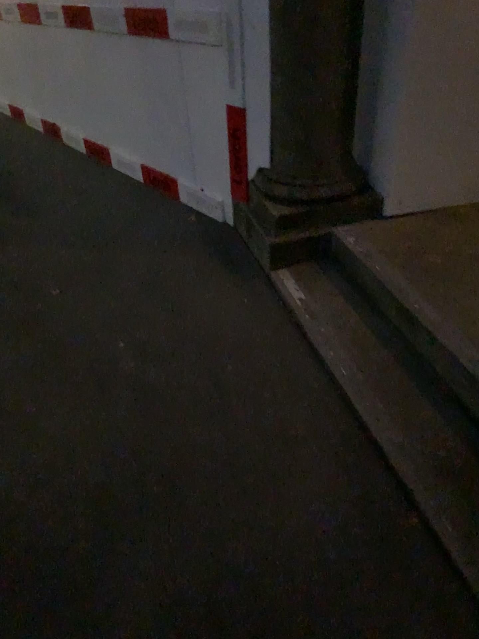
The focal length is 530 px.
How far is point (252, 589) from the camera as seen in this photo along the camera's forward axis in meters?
1.38

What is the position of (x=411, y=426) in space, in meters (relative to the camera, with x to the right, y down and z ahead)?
(0.57, 0.38, 1.75)

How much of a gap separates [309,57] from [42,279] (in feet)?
5.71

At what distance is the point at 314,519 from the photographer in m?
1.54

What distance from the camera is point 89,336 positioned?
93.6 inches

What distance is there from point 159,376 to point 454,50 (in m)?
1.90

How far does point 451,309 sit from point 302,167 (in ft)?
3.30

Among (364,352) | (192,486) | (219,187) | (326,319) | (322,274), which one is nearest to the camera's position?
(192,486)

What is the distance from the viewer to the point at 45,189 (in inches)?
158

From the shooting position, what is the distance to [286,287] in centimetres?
251

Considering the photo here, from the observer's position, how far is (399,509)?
1.54 m

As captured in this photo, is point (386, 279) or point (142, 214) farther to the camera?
point (142, 214)

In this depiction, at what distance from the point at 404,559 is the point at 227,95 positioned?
7.54ft

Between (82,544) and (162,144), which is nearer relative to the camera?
(82,544)

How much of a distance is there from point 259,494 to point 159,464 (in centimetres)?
35

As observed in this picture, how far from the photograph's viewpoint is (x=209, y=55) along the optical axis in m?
2.75

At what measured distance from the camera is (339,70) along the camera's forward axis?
2.31 meters

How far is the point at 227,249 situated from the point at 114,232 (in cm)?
80

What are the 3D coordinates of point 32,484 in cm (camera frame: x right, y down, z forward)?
(-67, 56, 172)

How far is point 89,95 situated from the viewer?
13.7 feet

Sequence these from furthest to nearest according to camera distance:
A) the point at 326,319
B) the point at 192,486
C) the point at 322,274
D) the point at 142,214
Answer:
the point at 142,214 → the point at 322,274 → the point at 326,319 → the point at 192,486

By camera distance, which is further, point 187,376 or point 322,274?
point 322,274

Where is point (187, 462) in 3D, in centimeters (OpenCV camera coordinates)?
(-17, 49, 175)
